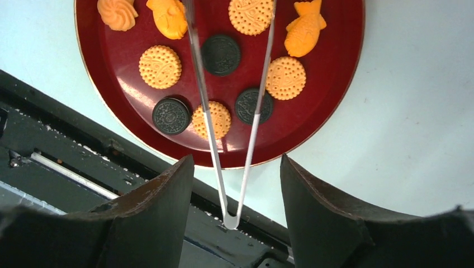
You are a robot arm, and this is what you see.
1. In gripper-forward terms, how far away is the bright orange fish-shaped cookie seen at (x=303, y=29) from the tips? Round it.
It's 16 cm.
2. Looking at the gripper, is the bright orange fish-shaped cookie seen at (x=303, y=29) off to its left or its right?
right
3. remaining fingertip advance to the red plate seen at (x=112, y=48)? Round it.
Approx. 17 cm.
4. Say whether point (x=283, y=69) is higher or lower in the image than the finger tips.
In the image, point (x=283, y=69) appears higher than the finger tips.
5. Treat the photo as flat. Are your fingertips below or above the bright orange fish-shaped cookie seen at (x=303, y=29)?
The fingertips appear below the bright orange fish-shaped cookie seen at (x=303, y=29) in the photo.
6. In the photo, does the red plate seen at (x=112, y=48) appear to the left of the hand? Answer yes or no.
Yes
